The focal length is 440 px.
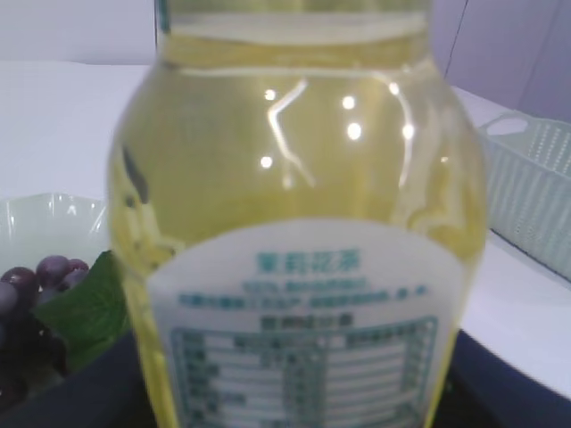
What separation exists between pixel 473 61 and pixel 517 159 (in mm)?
752

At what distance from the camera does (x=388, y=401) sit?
0.226ft

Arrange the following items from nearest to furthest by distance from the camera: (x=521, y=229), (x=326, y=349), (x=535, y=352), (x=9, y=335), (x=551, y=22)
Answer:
(x=326, y=349)
(x=9, y=335)
(x=535, y=352)
(x=521, y=229)
(x=551, y=22)

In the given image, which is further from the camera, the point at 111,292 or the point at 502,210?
the point at 502,210

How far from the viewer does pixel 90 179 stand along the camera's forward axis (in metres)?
0.470

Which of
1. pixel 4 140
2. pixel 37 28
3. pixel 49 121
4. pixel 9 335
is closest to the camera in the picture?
pixel 9 335

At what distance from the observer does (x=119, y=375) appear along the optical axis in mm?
76

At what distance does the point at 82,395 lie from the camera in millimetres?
70

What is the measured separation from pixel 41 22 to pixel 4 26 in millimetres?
57

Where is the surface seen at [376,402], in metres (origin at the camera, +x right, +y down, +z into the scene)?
(0.014, 0.031, 0.068)

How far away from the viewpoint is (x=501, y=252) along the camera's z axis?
0.439m

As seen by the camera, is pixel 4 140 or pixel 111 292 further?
pixel 4 140

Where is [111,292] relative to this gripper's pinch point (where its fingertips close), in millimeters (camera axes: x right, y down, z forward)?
(-103, 22, 134)

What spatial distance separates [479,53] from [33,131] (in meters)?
0.966

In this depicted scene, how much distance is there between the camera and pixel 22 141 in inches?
20.89

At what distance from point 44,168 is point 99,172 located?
59 millimetres

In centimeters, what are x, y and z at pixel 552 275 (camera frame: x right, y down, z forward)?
(24.5, 6.9, 40.7)

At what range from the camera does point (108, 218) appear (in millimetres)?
337

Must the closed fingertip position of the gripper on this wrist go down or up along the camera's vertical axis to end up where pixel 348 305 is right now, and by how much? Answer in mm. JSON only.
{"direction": "up", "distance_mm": 18}

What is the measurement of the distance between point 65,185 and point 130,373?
1.412 feet

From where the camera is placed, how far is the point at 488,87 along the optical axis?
110.9 centimetres

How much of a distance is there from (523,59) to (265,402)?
48.57 inches

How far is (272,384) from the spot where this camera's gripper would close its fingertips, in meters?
0.058

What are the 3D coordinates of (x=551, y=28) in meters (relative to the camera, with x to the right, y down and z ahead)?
(0.629, -0.407, 1.049)

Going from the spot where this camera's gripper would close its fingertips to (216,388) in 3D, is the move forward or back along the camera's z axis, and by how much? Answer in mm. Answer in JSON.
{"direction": "back", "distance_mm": 56}

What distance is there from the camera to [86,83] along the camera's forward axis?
73.8 centimetres

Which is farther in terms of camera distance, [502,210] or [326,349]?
[502,210]
